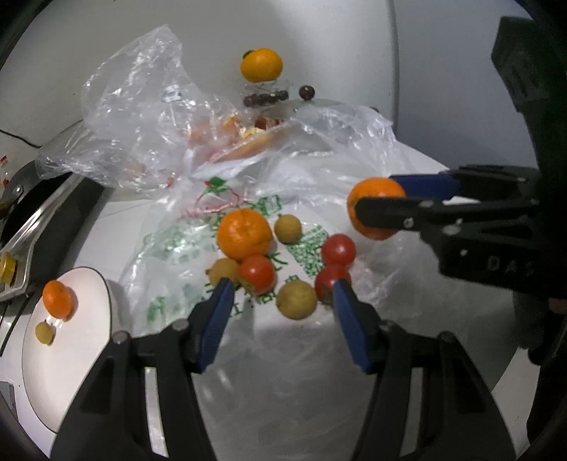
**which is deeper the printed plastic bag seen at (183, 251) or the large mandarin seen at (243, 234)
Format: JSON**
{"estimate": "printed plastic bag"}

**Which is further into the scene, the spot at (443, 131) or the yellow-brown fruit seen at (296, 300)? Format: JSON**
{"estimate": "spot at (443, 131)"}

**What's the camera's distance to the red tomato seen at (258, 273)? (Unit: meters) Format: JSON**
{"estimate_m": 0.144}

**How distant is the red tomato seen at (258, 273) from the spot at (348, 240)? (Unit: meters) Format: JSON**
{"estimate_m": 0.070}

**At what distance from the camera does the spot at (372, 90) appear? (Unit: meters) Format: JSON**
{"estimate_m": 0.616}

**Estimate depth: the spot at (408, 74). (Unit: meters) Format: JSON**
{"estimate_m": 0.378}

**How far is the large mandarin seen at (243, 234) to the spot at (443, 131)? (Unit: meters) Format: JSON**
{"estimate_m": 0.544}

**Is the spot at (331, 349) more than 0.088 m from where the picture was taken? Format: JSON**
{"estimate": true}

